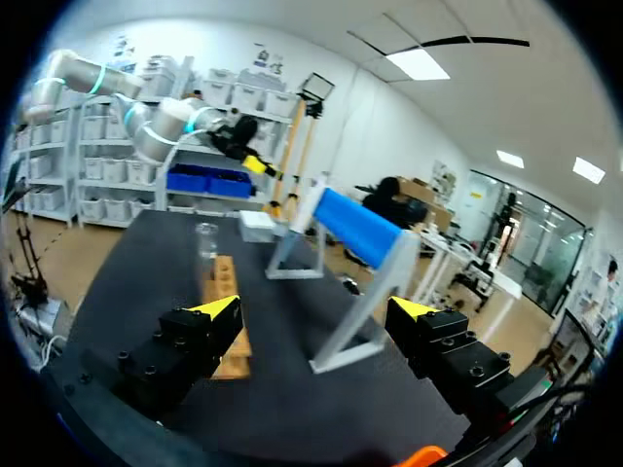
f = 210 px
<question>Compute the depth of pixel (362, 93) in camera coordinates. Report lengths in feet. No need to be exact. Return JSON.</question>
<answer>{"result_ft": 8}</answer>
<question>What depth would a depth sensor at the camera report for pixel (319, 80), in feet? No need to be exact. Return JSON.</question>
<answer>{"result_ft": 5}</answer>
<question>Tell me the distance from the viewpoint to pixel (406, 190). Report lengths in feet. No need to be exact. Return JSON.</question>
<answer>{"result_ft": 10}</answer>
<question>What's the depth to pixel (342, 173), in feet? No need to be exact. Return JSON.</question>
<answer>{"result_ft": 9}</answer>
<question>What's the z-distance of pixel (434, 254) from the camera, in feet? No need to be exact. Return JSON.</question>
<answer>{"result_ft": 11}</answer>
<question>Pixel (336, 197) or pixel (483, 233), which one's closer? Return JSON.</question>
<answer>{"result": "pixel (336, 197)"}</answer>
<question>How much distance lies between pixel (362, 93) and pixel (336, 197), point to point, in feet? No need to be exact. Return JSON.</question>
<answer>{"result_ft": 9}</answer>
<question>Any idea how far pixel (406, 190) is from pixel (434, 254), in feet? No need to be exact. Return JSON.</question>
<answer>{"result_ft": 5}</answer>
